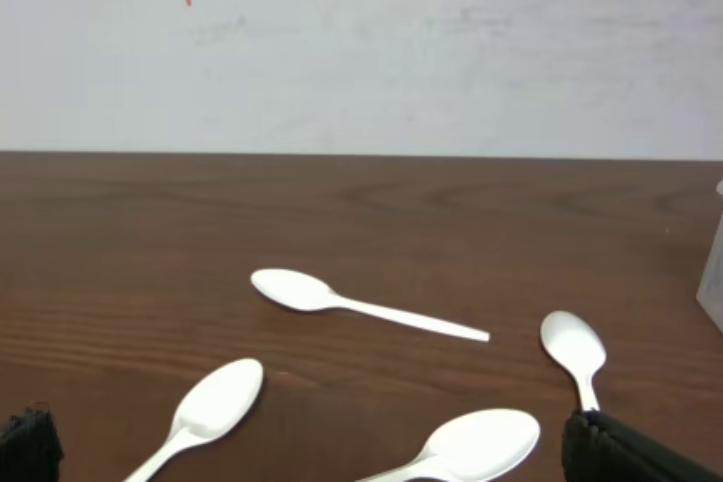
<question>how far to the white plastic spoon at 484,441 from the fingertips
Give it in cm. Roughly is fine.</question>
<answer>21</answer>
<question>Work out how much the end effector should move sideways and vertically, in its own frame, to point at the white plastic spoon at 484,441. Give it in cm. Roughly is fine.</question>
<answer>right: 9 and down: 14</answer>
